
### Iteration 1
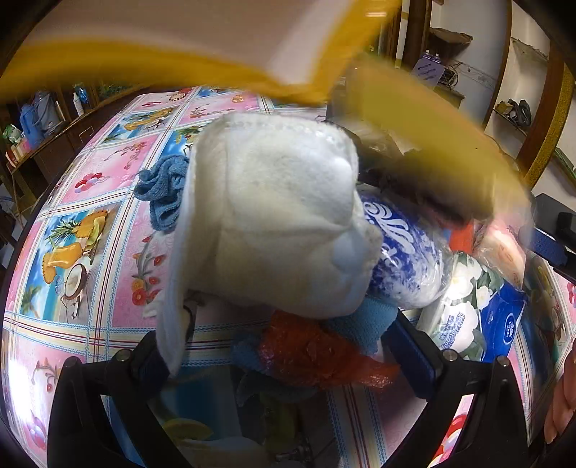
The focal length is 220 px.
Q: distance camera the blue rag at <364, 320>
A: 8.0 cm.
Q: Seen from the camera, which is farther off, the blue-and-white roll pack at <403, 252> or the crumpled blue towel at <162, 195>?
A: The crumpled blue towel.
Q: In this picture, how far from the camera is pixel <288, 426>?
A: 7.8 cm.

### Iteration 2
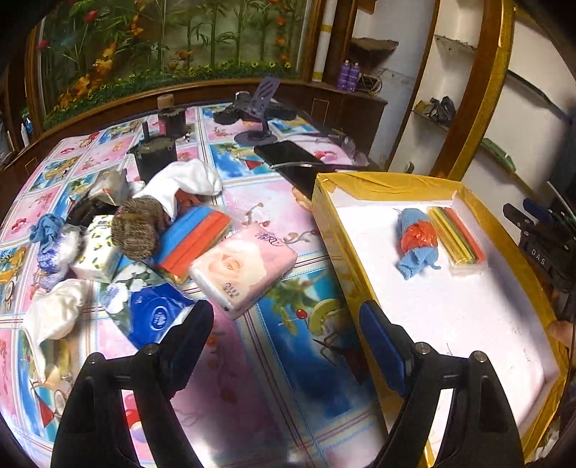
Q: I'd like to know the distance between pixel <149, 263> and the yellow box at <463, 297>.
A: 29.7 cm.
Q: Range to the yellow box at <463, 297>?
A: 16.3 cm.

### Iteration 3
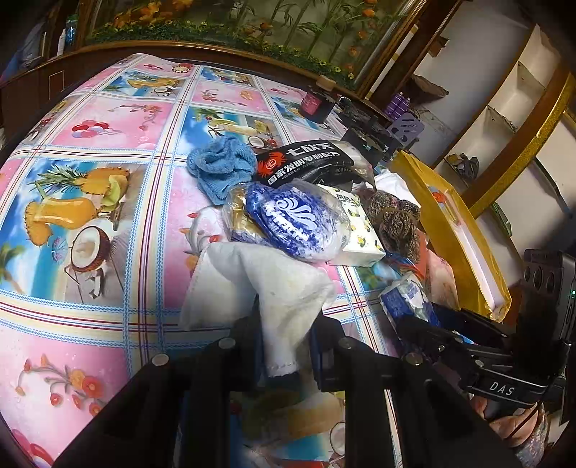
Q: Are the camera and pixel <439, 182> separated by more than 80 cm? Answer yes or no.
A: No.
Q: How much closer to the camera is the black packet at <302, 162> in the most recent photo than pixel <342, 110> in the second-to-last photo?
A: 108.3 cm.
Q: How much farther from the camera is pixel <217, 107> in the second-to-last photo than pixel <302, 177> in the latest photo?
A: 35.1 cm.

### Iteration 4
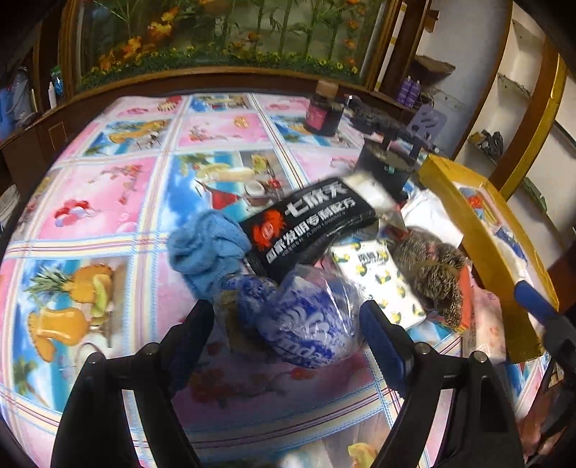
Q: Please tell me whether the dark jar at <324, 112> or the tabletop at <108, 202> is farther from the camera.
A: The dark jar.

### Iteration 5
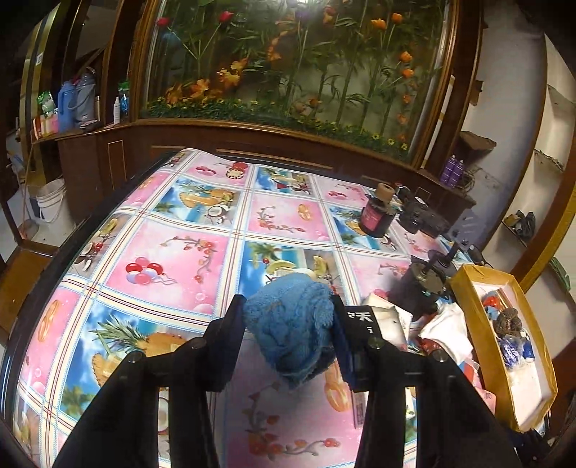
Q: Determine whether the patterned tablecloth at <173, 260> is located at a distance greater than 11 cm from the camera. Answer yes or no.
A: Yes.
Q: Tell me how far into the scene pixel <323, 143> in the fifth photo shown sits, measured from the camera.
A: 112.1 cm.
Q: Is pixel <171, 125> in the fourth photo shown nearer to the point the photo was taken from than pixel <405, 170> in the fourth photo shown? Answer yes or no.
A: No.

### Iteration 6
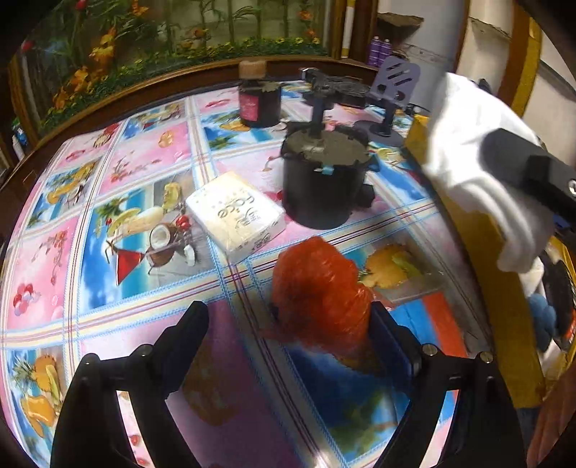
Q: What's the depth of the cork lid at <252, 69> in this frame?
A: 20.3 cm.
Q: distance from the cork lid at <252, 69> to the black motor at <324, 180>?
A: 19.5 cm.
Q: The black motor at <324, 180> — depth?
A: 12.6 cm.
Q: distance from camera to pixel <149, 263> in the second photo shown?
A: 16.2 cm.
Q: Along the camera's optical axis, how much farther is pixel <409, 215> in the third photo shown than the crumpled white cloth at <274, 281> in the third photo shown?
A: 7.5 cm.
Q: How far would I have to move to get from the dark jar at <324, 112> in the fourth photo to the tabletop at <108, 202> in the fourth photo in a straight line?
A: 32.0 cm.
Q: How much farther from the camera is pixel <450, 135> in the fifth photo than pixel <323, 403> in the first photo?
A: 103.1 cm.
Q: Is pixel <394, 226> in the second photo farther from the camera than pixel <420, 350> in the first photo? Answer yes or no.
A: Yes.
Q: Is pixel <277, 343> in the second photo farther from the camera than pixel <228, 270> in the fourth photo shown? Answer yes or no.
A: Yes.
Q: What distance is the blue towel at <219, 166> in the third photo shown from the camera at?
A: 14.1 cm.
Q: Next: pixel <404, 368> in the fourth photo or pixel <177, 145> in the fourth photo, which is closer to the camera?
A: Pixel <404, 368> in the fourth photo.
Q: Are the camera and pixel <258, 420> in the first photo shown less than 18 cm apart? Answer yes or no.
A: Yes.
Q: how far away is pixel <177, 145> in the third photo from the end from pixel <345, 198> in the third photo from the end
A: 23.0 cm.
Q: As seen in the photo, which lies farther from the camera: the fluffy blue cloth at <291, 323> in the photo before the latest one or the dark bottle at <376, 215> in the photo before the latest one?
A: The dark bottle.
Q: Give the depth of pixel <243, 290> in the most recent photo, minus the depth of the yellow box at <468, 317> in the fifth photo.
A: -10.4 cm.
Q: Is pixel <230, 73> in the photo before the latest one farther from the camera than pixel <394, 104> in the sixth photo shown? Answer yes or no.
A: Yes.
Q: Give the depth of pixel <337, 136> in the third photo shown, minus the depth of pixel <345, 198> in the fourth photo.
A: 23.5 cm.
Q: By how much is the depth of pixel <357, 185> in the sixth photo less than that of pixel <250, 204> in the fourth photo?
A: 6.1 cm.
